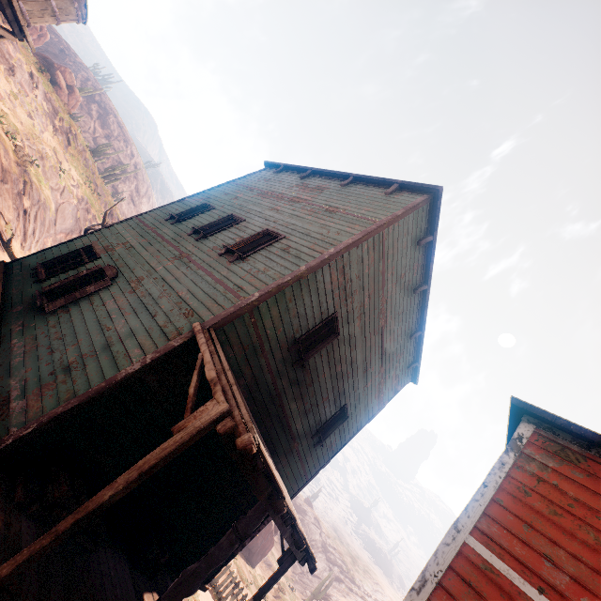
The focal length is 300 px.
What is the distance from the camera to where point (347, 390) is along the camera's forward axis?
31.8 ft

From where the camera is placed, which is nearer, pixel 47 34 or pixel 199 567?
pixel 199 567

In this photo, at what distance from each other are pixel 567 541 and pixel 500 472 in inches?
32.9

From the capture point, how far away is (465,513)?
3775 millimetres

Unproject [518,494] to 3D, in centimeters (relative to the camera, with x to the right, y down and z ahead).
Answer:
(277, 246, 381)

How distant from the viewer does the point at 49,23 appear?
565 inches

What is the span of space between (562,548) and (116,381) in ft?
19.8

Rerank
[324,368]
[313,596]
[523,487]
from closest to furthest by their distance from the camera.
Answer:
[523,487] → [324,368] → [313,596]

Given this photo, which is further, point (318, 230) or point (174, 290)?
point (318, 230)

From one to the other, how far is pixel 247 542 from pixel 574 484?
8.25 metres

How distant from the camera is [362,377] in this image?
10008 mm

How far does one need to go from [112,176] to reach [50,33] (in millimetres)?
43113

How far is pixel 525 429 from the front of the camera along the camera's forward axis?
14.5 ft

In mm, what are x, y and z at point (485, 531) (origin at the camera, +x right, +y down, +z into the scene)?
(2204, 2765, 3590)

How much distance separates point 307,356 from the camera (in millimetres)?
7551

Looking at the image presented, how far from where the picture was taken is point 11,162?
17.0m

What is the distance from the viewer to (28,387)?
4805 mm

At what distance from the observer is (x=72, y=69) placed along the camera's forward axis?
53.6m

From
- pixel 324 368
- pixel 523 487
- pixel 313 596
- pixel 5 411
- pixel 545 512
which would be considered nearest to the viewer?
pixel 545 512

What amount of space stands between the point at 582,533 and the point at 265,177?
12.8m

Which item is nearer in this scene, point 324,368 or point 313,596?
point 324,368

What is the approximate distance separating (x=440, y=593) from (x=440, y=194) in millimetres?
8028

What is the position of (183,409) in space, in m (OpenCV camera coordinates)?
(-2.20, 2.06, 5.66)
